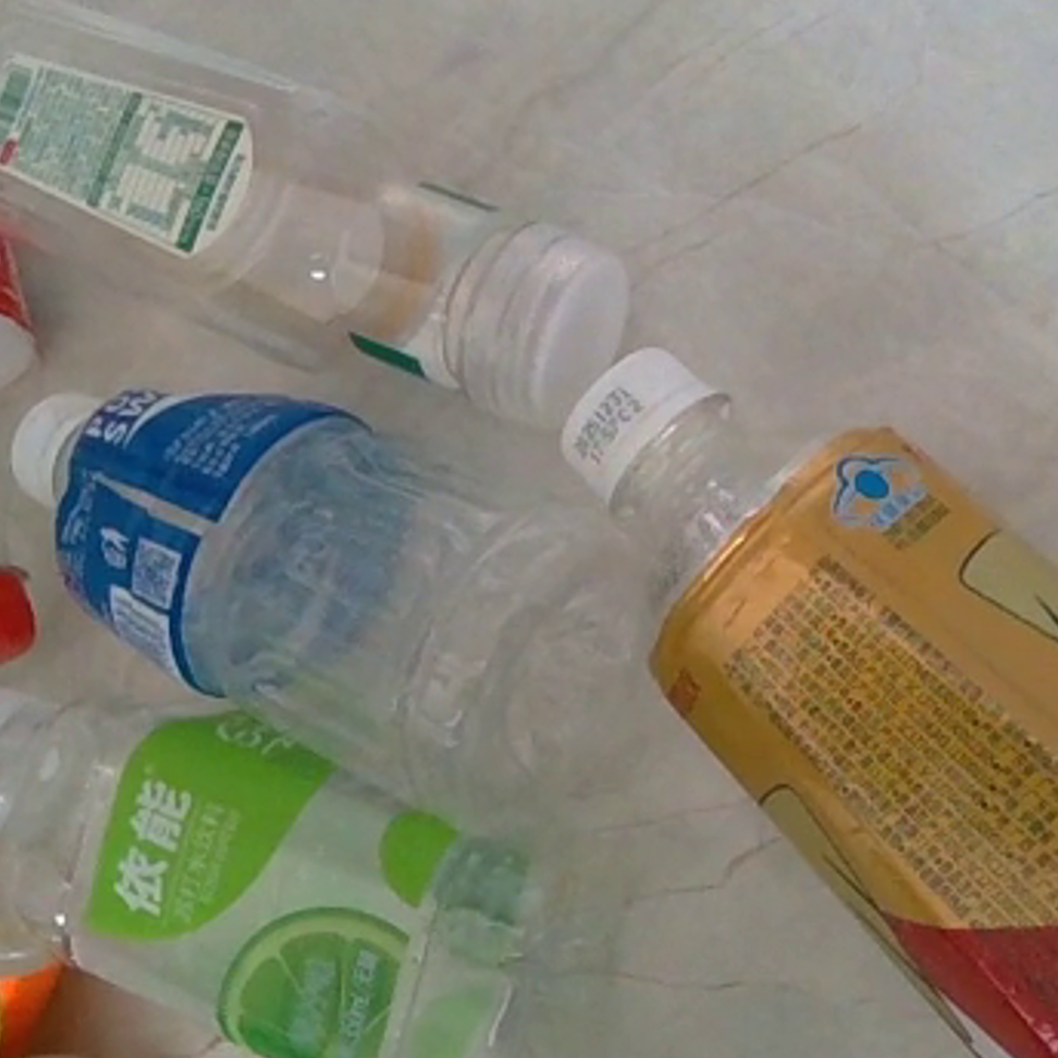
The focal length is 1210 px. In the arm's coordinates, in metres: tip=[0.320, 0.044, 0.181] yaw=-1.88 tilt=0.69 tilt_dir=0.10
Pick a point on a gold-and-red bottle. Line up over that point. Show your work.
Gold-and-red bottle: pixel (954, 748)
Where the gripper would land: (801, 821)
Offset right in the picture: about 0.025 m
Offset up in the picture: about 0.012 m
Picture right, in the arm's axes = (cos(yaw), sin(yaw)) = (cos(-1.88), sin(-1.88)) = (-0.304, -0.953)
Picture up, in the arm's axes = (-sin(yaw), cos(yaw)) = (0.953, -0.304)
Move = offset right * picture right + offset up * picture up = 0.025 * (-0.304, -0.953) + 0.012 * (0.953, -0.304) = (0.004, -0.027) m
Target = tip + move = (0.320, 0.044) + (0.004, -0.027) = (0.324, 0.017) m
Length of the move = sqrt(0.004^2 + (-0.027)^2) = 0.027 m
Lined up before the move (within 0.02 m)? 0.027 >= 0.02, so no
